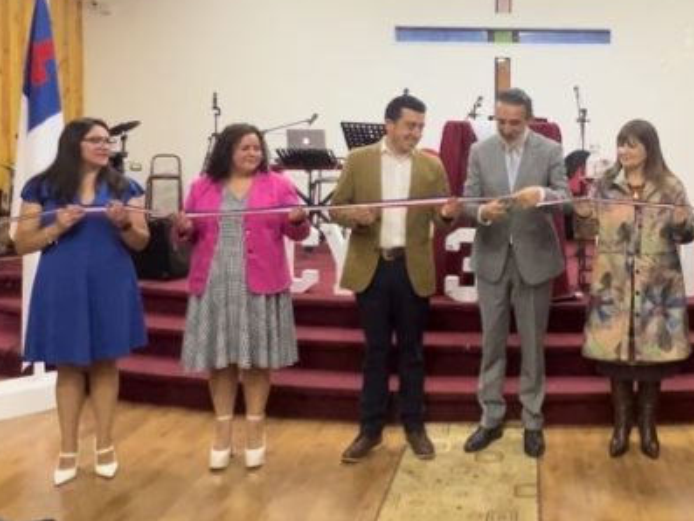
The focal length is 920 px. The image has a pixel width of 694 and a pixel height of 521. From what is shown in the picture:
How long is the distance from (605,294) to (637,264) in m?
0.20

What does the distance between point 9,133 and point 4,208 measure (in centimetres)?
79

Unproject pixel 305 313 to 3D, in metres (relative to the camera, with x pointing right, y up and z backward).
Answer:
(-0.22, -0.31, -5.79)

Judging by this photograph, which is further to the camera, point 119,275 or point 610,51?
point 610,51

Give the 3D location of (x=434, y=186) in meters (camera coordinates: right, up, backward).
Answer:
(0.40, 0.33, -4.09)

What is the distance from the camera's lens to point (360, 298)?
4.20 metres

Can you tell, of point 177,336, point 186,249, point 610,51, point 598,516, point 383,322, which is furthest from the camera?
point 610,51

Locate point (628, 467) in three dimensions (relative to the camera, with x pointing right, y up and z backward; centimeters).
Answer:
(125, -93, -401)

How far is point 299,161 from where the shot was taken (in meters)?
7.49

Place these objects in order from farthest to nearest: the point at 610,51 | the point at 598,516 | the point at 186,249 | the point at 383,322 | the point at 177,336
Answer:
the point at 610,51 → the point at 186,249 → the point at 177,336 → the point at 383,322 → the point at 598,516

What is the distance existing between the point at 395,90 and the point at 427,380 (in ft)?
15.5

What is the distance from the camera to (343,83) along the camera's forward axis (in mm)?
9267

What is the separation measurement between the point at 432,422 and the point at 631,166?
68.8 inches

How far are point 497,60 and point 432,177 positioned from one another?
518 cm

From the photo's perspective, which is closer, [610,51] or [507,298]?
[507,298]

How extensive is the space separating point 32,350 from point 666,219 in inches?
103

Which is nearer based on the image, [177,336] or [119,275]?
[119,275]

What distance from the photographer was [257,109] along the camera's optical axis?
945 cm

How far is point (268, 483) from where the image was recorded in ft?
13.4

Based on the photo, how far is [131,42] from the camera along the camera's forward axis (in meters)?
9.71

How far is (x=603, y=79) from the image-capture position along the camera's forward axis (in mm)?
8641

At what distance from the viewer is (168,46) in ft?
31.6

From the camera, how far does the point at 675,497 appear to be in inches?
143
